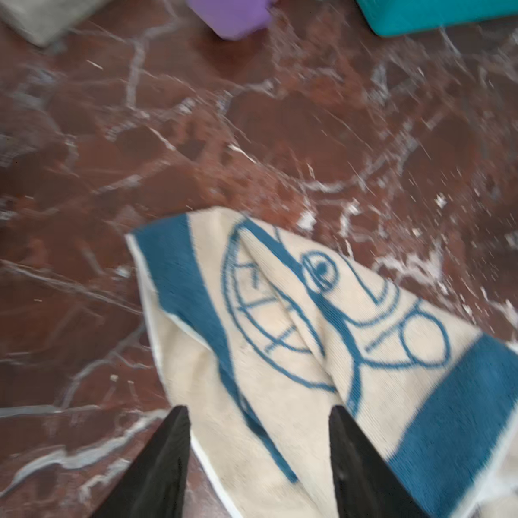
forward fingertip travel left to the grey block @ (41, 20): 27.5 centimeters
distance camera to the teal basket @ (395, 17): 33.3 centimeters
the towel @ (282, 333) side relative to gripper (left/right): Right
horizontal and vertical TCP correction for the teal basket @ (395, 17): 16.1 centimeters to the right / 16.9 centimeters up
fingertip approach offset of the towel @ (282, 333): 12.7 centimeters
gripper-frame in-plane end effector move to the grey block @ (41, 20): 19.9 centimeters to the left / 15.1 centimeters up
